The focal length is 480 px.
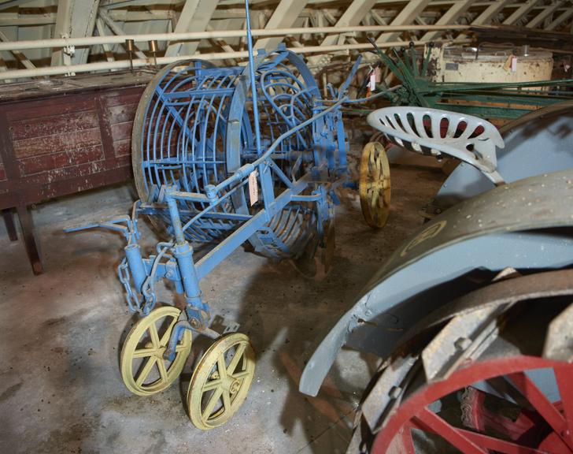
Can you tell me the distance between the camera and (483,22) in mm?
10023

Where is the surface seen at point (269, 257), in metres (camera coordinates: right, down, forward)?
(-0.14, 0.25, 3.99)

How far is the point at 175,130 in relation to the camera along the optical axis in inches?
178

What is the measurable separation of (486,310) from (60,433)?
7.53 ft

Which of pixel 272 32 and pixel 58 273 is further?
pixel 272 32

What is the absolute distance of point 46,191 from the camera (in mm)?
3949

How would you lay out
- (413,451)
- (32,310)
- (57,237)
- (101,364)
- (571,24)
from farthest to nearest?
(571,24) → (57,237) → (32,310) → (101,364) → (413,451)

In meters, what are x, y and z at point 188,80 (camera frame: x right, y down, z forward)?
(-0.78, -1.16, 3.82)

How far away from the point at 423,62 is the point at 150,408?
581cm

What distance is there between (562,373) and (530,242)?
35 centimetres

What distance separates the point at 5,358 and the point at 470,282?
293cm

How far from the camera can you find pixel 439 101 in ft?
20.9

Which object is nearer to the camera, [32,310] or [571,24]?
[32,310]

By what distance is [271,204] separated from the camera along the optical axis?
3180 mm

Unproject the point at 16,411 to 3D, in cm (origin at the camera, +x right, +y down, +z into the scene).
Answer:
(-148, 101, 265)

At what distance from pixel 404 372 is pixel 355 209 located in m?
3.84

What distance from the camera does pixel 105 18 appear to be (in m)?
5.09

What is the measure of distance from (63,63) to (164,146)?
4.84ft

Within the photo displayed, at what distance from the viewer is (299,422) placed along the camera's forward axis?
8.12ft

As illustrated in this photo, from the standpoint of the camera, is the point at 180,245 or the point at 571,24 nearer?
the point at 180,245

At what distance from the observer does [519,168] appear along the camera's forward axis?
2.40 metres

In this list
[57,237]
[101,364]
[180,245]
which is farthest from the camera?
[57,237]

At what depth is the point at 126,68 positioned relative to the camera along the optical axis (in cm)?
520
